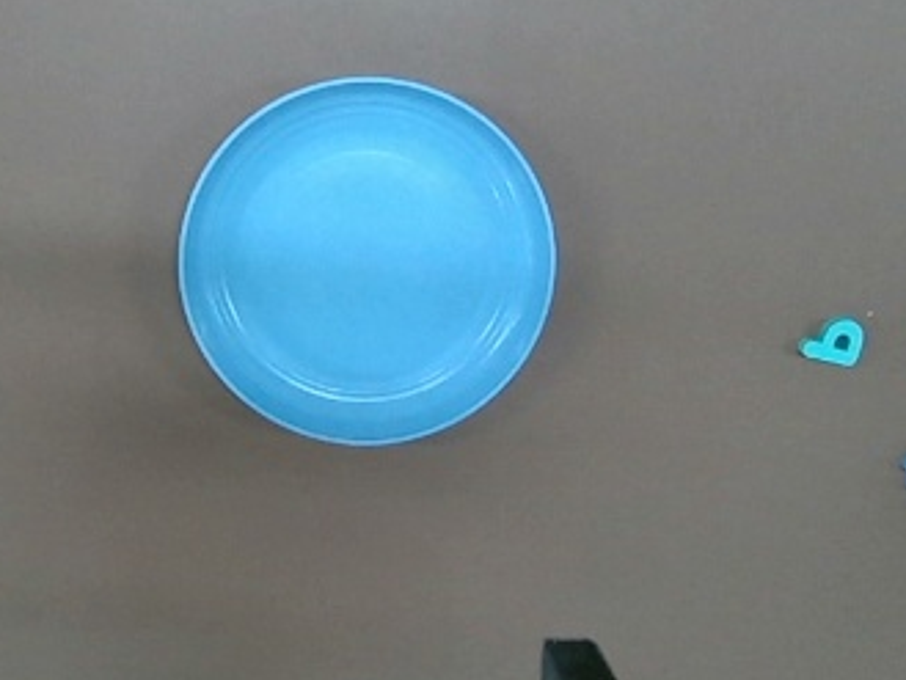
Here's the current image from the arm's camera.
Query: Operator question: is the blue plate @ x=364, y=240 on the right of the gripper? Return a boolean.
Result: true
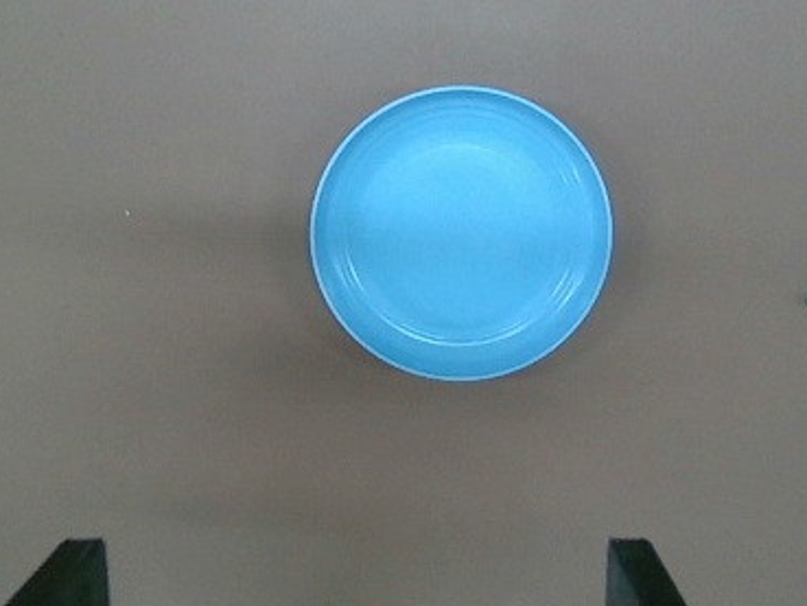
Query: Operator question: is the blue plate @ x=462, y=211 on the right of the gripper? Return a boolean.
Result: true
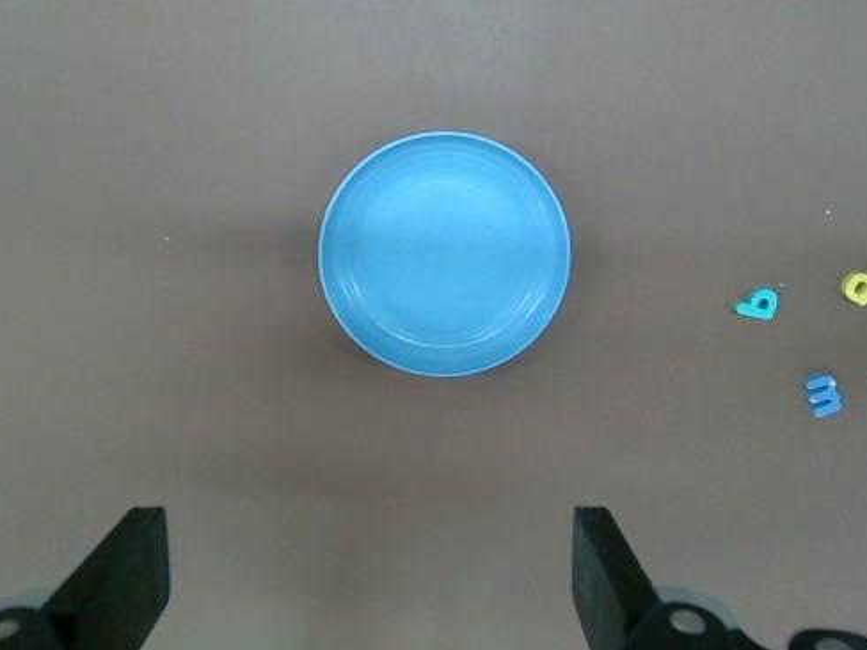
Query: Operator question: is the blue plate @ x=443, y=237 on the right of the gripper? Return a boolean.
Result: true
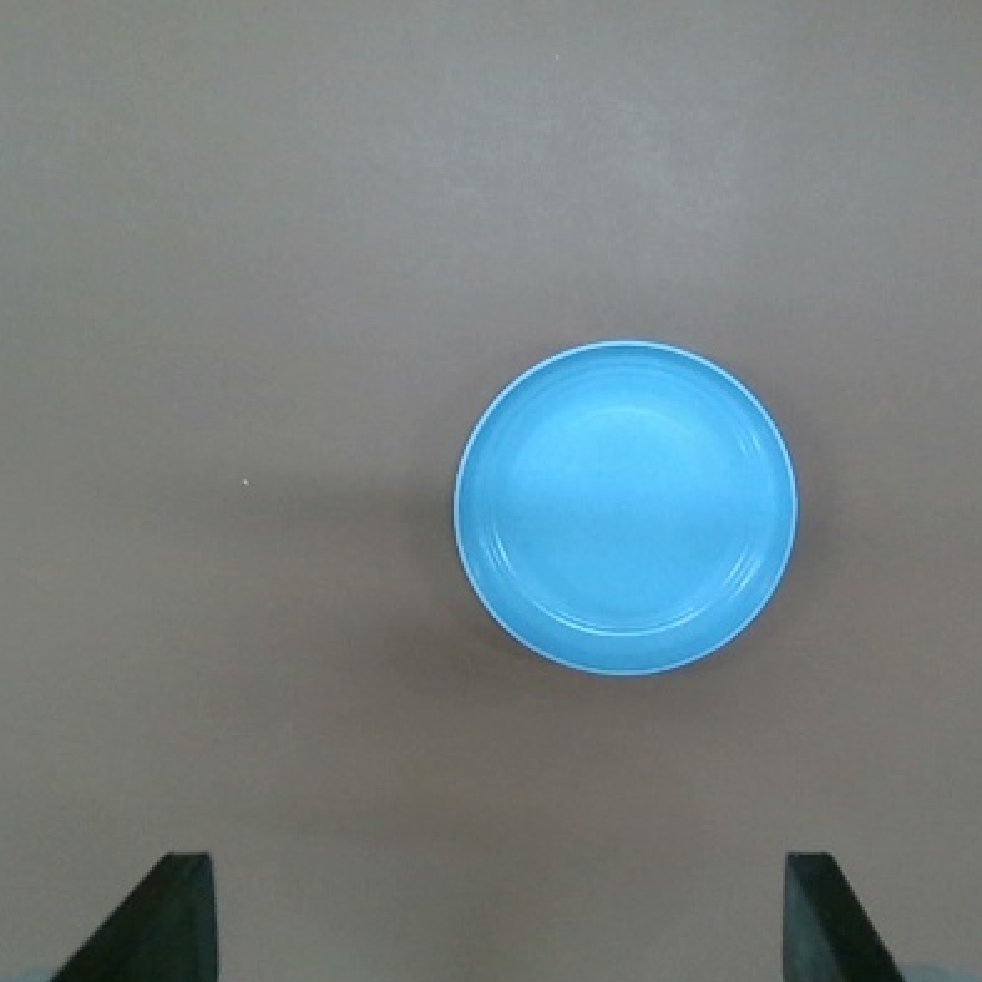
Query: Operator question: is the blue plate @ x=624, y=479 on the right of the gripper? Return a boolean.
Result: true
